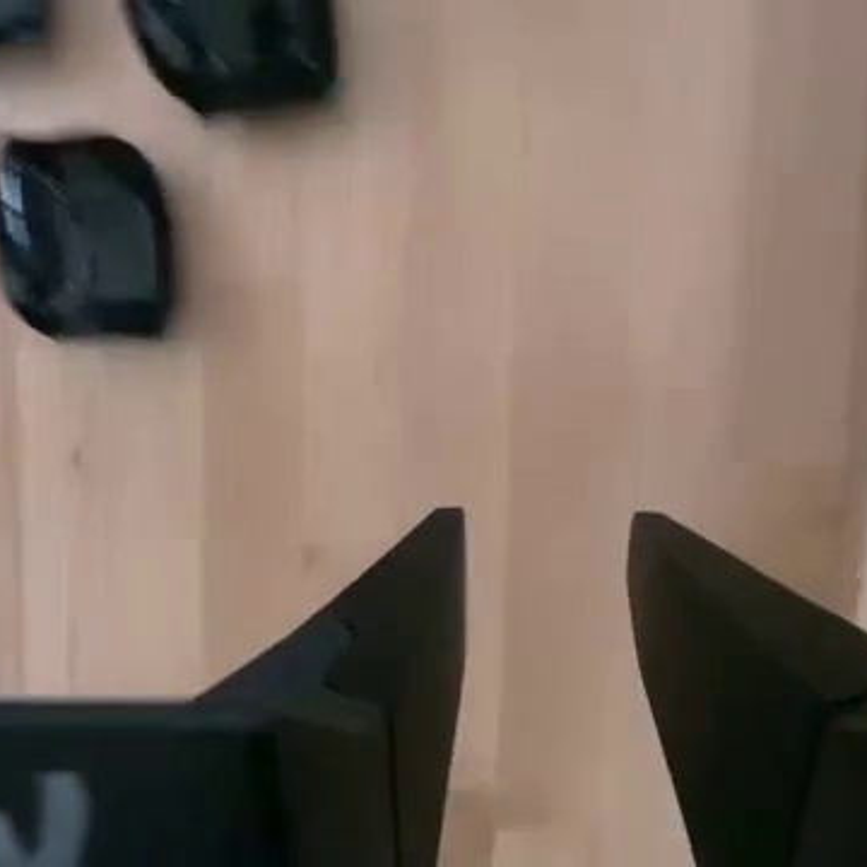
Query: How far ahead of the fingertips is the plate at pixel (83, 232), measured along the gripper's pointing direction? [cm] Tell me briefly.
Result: 24.3 centimeters from the fingertips.
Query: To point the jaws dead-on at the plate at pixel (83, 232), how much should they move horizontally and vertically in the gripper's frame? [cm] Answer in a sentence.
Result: Move 17.8 centimeters left and 1.9 centimeters up to align with the plate at pixel (83, 232).
